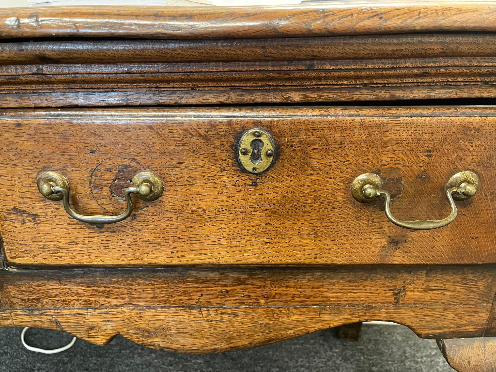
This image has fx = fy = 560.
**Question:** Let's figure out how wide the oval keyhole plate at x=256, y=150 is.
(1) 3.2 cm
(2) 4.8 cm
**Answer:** 1

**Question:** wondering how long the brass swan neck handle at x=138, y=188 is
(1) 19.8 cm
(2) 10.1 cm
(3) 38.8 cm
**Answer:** 2

